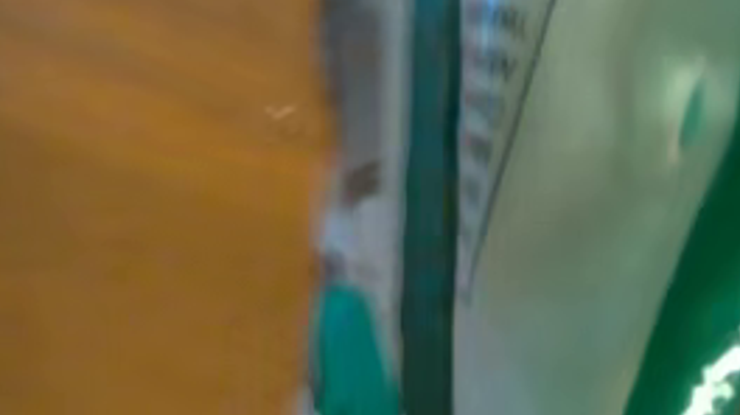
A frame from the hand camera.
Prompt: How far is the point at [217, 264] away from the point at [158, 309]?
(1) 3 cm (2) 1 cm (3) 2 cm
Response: (1)

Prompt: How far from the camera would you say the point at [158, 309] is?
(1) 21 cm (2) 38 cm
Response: (2)

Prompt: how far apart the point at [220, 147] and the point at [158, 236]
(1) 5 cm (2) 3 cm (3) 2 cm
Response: (1)

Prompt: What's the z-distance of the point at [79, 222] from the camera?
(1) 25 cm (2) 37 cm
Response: (2)

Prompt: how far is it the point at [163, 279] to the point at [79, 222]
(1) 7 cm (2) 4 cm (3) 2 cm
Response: (2)

